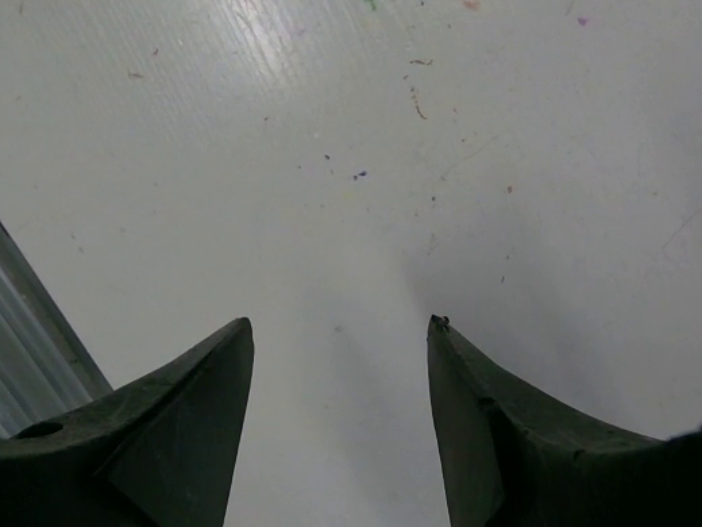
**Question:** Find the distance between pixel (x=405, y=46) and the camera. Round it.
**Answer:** 8 in.

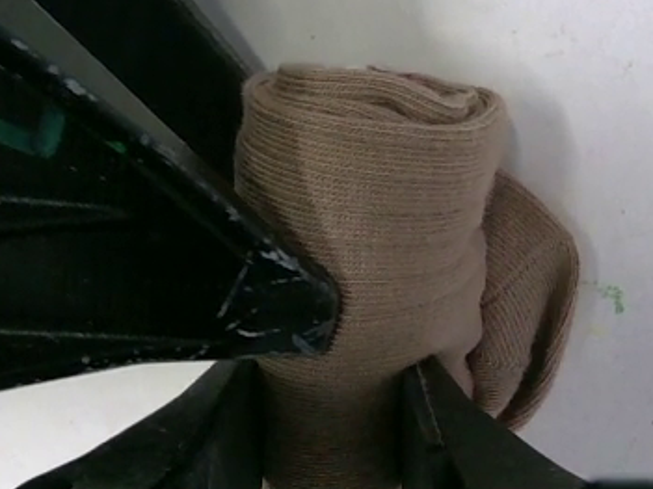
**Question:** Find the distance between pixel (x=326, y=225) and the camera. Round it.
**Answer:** 4 in.

